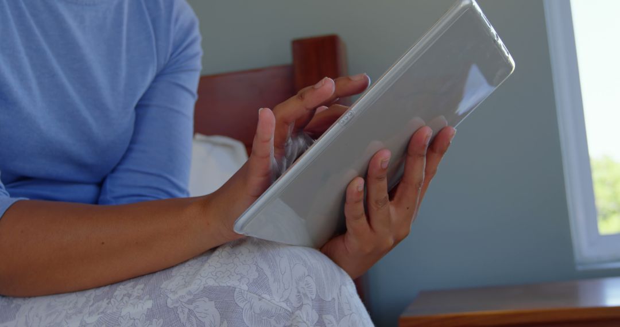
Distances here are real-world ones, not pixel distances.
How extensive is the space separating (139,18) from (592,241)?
1.49m

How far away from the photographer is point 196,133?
195 centimetres

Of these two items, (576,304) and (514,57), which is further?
(514,57)

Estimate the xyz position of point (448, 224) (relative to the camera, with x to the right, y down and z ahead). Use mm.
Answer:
(419, 185, 1841)

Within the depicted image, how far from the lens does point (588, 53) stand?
1.89 metres

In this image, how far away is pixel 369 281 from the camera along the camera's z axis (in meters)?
1.90

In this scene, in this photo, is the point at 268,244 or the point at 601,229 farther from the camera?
the point at 601,229

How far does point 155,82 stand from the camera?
3.34 ft

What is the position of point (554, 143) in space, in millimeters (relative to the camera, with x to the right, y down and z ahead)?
(706, -59, 1757)

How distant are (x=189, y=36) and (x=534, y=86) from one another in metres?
1.11

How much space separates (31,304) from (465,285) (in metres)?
1.45

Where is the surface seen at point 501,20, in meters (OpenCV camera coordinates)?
(0.57, -0.42, 1.80)

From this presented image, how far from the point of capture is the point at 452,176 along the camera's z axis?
1.84 m

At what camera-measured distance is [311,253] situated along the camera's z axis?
1.92 feet

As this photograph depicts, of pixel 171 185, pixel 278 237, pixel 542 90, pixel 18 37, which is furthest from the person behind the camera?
pixel 542 90

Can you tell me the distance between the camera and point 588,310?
1255mm

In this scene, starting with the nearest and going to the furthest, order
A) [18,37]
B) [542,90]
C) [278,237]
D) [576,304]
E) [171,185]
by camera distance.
[278,237] < [18,37] < [171,185] < [576,304] < [542,90]

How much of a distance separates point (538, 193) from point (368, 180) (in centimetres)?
130

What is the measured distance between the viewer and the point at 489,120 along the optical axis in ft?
5.93

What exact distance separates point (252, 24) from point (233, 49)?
11 centimetres

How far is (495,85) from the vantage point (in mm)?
690

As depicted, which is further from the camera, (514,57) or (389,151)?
(514,57)

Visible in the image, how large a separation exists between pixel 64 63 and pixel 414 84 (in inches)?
21.7
